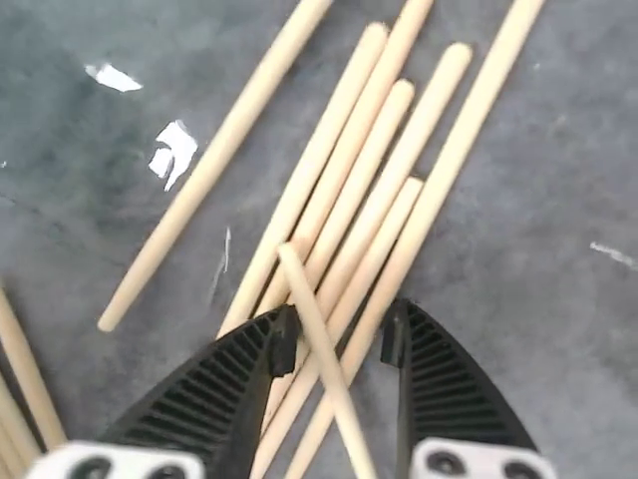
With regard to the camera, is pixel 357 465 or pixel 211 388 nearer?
pixel 211 388

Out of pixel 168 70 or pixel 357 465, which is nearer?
pixel 168 70

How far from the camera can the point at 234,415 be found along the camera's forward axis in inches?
3.41

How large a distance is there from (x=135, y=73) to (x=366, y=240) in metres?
0.064

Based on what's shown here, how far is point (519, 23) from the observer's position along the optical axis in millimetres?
94

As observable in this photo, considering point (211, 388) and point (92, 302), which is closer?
point (211, 388)

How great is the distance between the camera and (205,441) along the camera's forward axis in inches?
3.15

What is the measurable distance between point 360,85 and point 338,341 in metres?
0.066

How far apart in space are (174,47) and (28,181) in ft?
0.156

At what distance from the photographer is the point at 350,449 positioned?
0.126m

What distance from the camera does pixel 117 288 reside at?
115 millimetres

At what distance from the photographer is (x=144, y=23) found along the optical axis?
94mm

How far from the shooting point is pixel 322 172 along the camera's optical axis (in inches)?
4.12

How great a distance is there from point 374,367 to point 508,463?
53 millimetres

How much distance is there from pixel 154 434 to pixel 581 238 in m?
0.104

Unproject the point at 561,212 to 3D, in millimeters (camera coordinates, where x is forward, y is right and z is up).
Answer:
(108, 55, 7)

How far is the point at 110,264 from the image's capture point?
0.371 feet

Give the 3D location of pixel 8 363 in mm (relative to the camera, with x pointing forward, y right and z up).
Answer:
(123, -88, -34)

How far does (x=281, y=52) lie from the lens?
0.094 m

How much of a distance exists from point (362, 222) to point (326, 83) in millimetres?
33

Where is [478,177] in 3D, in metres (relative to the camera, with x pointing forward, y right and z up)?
(0.105, 0.035, 0.015)
